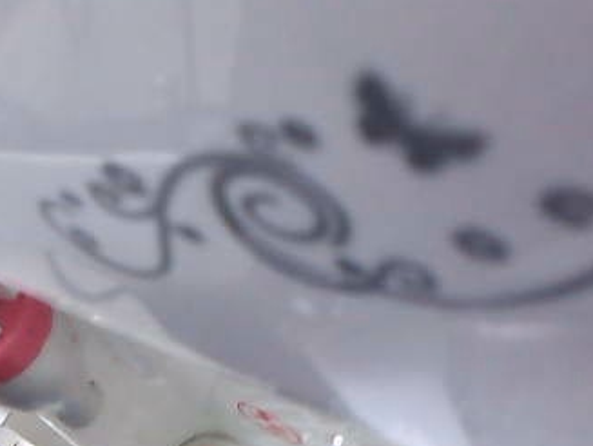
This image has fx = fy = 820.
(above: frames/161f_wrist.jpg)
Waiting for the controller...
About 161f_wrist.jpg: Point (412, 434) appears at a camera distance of 81 millimetres.
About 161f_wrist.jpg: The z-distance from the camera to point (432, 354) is 65 millimetres.
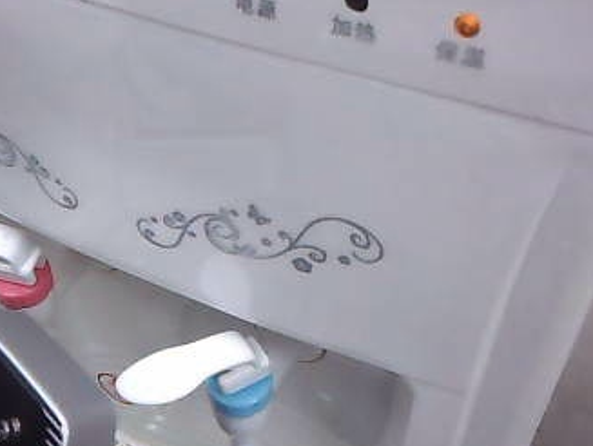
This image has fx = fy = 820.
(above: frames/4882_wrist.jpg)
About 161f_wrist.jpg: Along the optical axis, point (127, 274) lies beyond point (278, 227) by 24 millimetres.
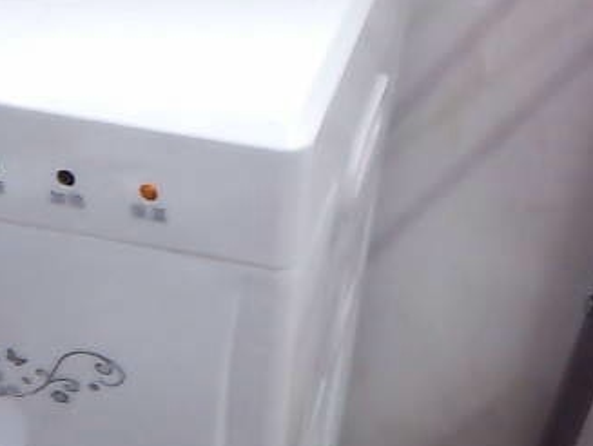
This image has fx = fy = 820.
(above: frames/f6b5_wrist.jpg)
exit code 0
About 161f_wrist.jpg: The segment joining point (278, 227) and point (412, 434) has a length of 31 millimetres.
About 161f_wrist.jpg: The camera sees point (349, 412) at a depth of 85 millimetres.
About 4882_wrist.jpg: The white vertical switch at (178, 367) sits 276 millimetres from the camera.
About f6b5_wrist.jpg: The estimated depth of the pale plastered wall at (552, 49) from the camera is 480 millimetres.
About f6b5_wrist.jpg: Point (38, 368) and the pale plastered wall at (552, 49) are 345 millimetres apart.
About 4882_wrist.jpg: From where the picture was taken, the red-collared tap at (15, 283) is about 328 millimetres away.
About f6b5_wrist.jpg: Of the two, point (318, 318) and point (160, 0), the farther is point (318, 318).
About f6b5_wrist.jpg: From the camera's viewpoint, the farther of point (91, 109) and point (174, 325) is point (174, 325).
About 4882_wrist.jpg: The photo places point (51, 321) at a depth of 357 millimetres.
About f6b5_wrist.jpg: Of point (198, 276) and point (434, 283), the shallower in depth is point (198, 276).
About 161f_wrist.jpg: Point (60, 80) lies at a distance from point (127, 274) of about 30 millimetres.
